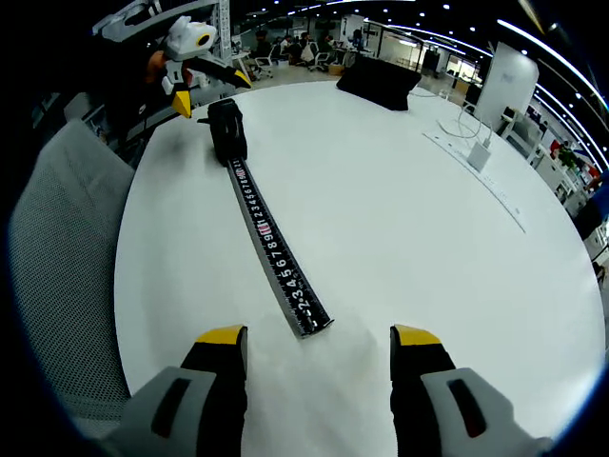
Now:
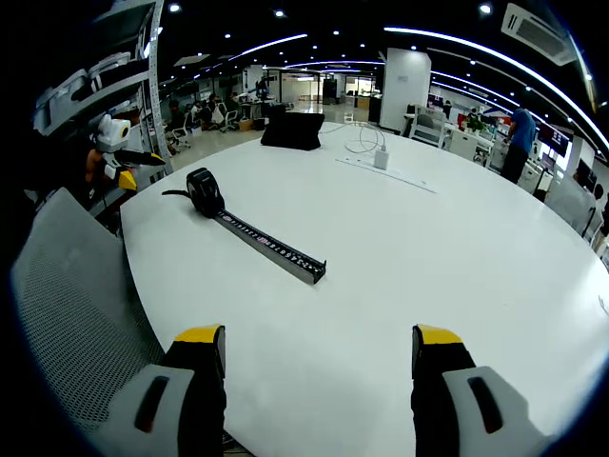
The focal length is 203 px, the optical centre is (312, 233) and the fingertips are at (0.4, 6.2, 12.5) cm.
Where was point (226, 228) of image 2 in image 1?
[236, 186]
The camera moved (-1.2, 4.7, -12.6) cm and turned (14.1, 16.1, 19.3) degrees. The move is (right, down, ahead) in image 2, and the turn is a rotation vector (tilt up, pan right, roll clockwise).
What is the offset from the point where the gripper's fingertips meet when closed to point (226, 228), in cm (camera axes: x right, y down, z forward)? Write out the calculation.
Match in image 1: (236, 186)
Lens distortion: small
Without the rotation = (236, 186) rotated by (-14.1, -16.1, -19.3) degrees = (158, 275)
Disparity in x = 158 - 226 = -68 px
Pixels from centre = 158 - 312 = -154 px
Depth = (focal length * move right - pixels from centre * move ahead) / disparity = (203 * (-1.2) - (-154) * (-12.6)) / (-68) = (-243.6 - 1940.4) / (-68) = -2184 / (-68) = 32.1 cm
Right of the camera: about -14.4 cm
Down from the camera: about -0.8 cm
From the fingertips = (right, down, depth) - fingertips = (-14.4, -0.8, 32.1) - (0.4, 6.2, 12.5) = (-14.8, -7.0, 19.6) cm
If I closed now, would that point be between the fingertips? no
